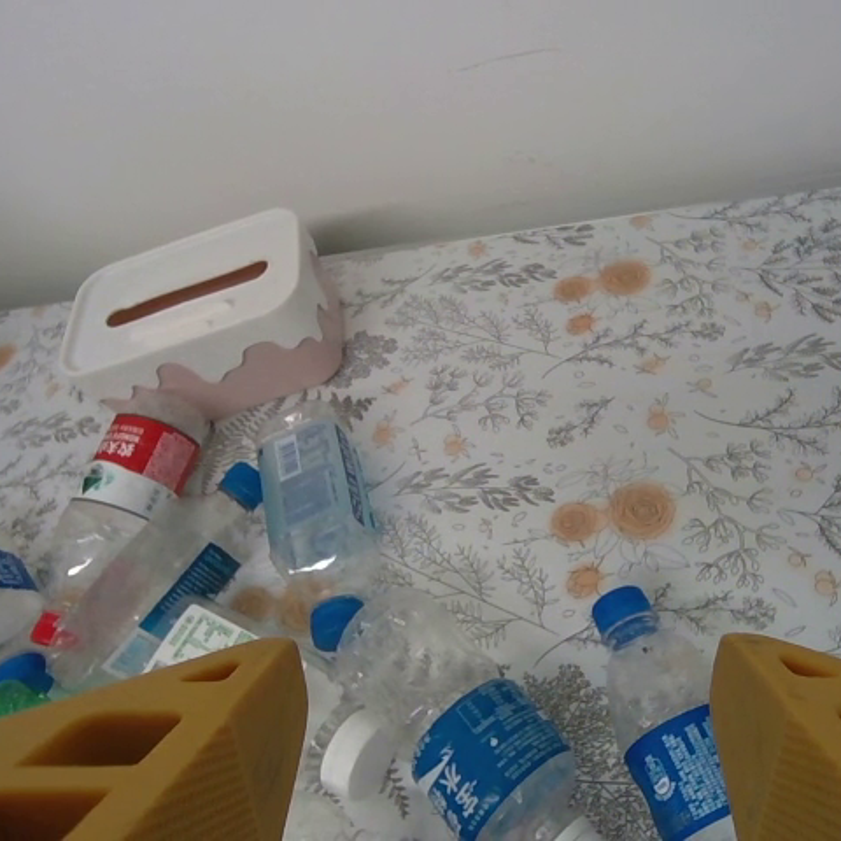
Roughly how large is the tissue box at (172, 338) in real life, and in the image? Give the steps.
Physical size ≈ 19.7 cm
Edges: (66, 374), (330, 285)
Size in pixels = √((330 - 66)² + (374 - 285)²) = 279 px
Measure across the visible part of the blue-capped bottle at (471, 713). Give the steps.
Physical size ≈ 5.7 cm
Edges: (412, 758), (512, 682)
Size in pixels = √((512 - 412)² + (758 - 682)²) = 126 px
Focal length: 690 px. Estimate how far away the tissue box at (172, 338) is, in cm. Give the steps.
Depth = focal length · physical size / size in pixels = 690 · 19.7 / 279 = 48.7 cm
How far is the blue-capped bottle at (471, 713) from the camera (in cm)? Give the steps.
Depth = focal length · physical size / size in pixels = 690 · 5.7 / 126 = 31.2 cm
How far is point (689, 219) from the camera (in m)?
0.55
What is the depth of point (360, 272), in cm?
61.6
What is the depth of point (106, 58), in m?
0.54
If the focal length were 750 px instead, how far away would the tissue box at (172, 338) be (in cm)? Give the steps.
Depth = focal length · physical size / size in pixels = 750 · 19.7 / 279 = 53.0 cm
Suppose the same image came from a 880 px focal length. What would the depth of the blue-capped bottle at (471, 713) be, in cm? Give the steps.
Depth = focal length · physical size / size in pixels = 880 · 5.7 / 126 = 39.8 cm
